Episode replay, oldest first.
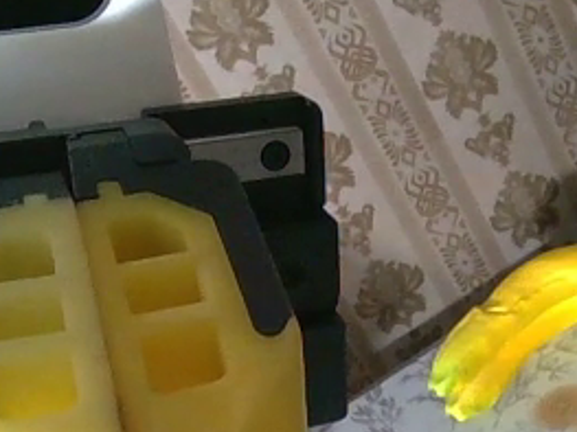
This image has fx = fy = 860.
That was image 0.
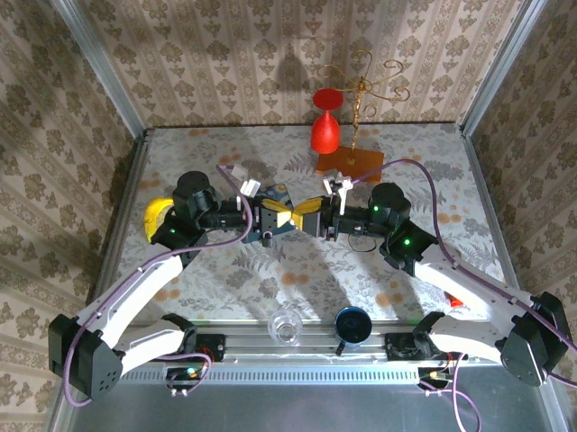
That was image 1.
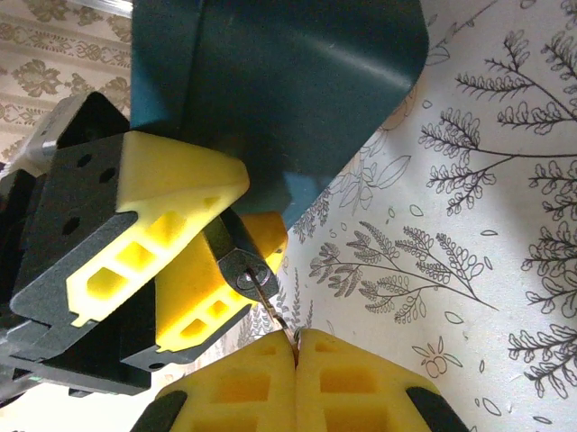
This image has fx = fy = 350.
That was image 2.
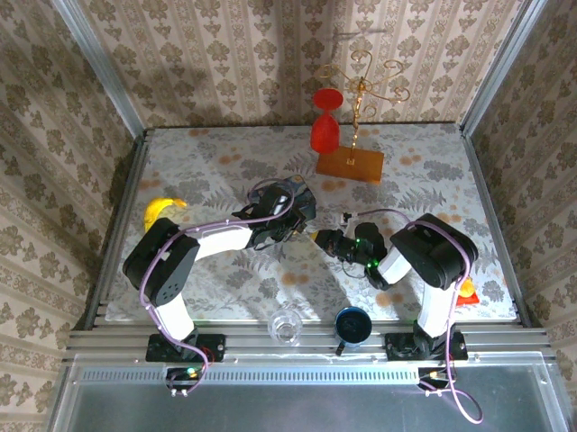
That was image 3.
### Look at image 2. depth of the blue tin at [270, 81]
9.0 cm.

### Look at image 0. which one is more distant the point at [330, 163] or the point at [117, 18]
The point at [330, 163].

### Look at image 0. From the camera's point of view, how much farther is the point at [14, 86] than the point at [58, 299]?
4.0 cm.

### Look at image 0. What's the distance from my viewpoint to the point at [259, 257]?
12.2 cm.

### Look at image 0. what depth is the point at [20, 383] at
10.3 cm.

